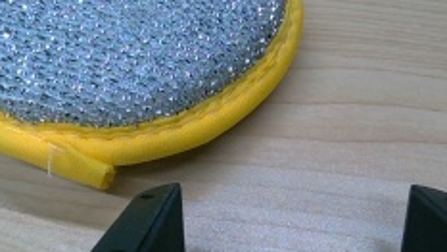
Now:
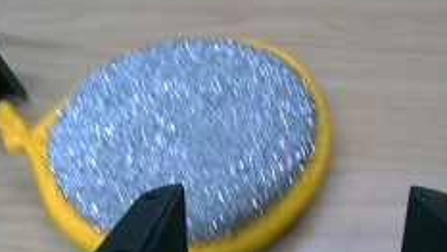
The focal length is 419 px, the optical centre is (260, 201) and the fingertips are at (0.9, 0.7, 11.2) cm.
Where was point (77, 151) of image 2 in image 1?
out of view
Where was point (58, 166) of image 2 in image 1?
out of view
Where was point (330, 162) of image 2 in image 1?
[296, 56]
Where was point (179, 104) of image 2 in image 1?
out of view
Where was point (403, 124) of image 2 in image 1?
[383, 20]
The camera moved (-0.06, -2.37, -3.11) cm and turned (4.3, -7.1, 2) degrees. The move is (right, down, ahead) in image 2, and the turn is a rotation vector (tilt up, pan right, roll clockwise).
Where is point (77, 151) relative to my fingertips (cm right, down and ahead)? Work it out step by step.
Match in image 1: out of view, so can't triangulate
Estimated depth ≈ 15.8 cm
Right of the camera = (x - centre x) · depth / focal length = (77 - 260) · 15.8 / 419 = -6.9 cm
Down from the camera = (y - centre y) · depth / focal length = (151 - 201) · 15.8 / 419 = -1.9 cm
From the fingertips = (right, down, depth) - fingertips = (-6.9, -1.9, 15.8) - (0.9, 0.7, 11.2) = (-7.8, -2.6, 4.6) cm
Would the fingertips close on that exact spot? no
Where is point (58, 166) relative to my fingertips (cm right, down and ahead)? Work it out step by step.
Match in image 1: out of view, so can't triangulate
Estimated depth ≈ 15.5 cm
Right of the camera = (x - centre x) · depth / focal length = (58 - 260) · 15.5 / 419 = -7.5 cm
Down from the camera = (y - centre y) · depth / focal length = (166 - 201) · 15.5 / 419 = -1.3 cm
From the fingertips = (right, down, depth) - fingertips = (-7.5, -1.3, 15.5) - (0.9, 0.7, 11.2) = (-8.4, -2.0, 4.3) cm
Would the fingertips close on that exact spot? no
